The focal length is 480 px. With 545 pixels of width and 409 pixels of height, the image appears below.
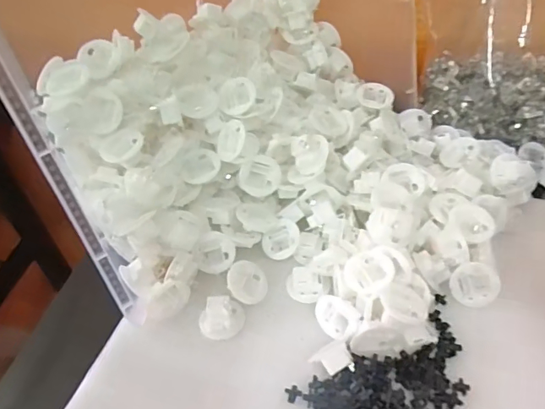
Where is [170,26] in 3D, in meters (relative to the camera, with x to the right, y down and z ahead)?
(-0.085, -0.148, 0.398)

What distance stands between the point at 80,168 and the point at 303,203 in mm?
173

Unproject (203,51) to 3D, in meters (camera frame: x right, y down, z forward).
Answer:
(-0.058, -0.127, 0.400)

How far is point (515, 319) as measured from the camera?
1.093 feet

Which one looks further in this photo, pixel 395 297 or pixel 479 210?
pixel 479 210

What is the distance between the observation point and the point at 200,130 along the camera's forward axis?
1.277 feet

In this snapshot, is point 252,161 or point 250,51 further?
point 250,51

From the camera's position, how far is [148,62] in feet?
1.267

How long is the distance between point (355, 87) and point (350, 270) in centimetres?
18.4

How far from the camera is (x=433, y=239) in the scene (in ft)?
1.164

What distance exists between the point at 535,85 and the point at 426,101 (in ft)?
0.317

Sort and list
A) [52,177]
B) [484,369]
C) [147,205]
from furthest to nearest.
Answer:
[147,205]
[484,369]
[52,177]

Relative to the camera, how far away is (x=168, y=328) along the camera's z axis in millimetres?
349

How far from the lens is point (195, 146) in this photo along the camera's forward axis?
1.265ft

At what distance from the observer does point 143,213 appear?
0.353 m

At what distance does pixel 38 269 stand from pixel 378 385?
69.0 centimetres

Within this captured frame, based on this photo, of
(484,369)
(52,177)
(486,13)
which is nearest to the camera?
(52,177)

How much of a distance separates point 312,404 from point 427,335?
88 mm

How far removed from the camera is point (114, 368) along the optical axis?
33.4cm

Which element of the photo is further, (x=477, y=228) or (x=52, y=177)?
(x=477, y=228)

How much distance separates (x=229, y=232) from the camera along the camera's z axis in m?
0.374

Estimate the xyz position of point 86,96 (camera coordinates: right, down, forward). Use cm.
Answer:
(-13.5, -7.8, 34.8)

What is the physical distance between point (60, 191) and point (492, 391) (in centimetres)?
28.8
